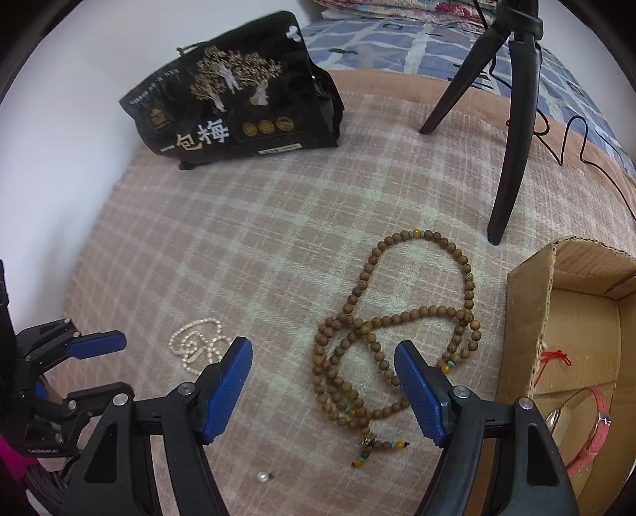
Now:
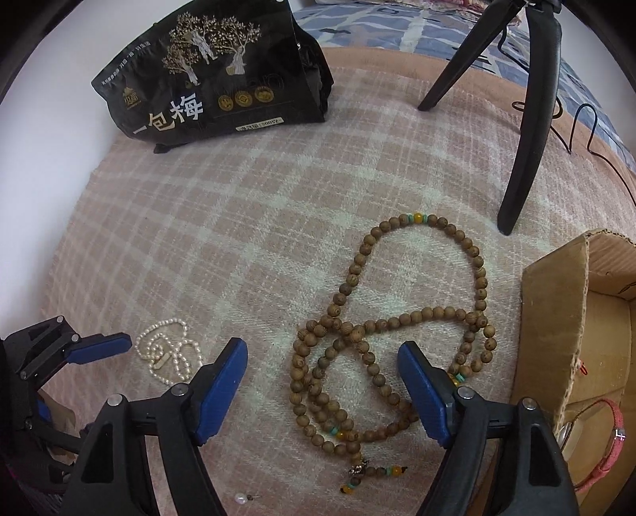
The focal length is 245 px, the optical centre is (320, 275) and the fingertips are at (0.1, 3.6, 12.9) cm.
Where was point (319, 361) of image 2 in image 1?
[335, 351]
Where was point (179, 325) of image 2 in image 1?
[213, 323]
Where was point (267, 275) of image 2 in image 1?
[292, 281]
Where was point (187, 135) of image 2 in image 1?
[212, 155]
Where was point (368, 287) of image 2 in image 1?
[375, 290]
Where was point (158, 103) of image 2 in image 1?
[185, 125]
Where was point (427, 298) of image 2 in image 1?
[423, 299]
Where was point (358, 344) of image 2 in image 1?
[367, 335]
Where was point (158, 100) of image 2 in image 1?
[186, 122]
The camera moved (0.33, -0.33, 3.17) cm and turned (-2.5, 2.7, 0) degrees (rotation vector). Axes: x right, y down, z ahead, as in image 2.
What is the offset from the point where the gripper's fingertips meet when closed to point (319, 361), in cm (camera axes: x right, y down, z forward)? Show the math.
Same point in image 1: (335, 351)
Lens distortion: small
Corrected for the turn = (335, 351) rotated by (2.5, -2.7, 0) degrees = (323, 339)
Disparity in y = 339 - 361 = -22 px
Pixels from centre = 339 - 275 = 64 px
Depth = (focal length * move down - pixels from centre * move ahead) / disparity = (245 * (-0.33) - 64 * 3.17) / (-22) = (-80.85 - 202.88) / (-22) = -283.73 / (-22) = 12.9 cm
Right of the camera: about 0.0 cm
Down from the camera: about 4.7 cm
From the fingertips = (right, down, depth) - fingertips = (0.0, 4.7, 12.9) - (0.1, 3.6, 12.9) = (-0.1, 1.1, 0.0) cm
Would the fingertips close on that exact spot? maybe
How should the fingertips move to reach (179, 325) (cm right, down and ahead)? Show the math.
Same point in image 1: (213, 323)
Lens distortion: too large to triangulate
Depth: about 14.9 cm
Right of the camera: about -9.8 cm
Down from the camera: about 3.5 cm
From the fingertips = (right, down, depth) - fingertips = (-9.8, 3.5, 14.9) - (0.1, 3.6, 12.9) = (-9.9, -0.1, 2.0) cm
Would the fingertips close on that exact spot? no
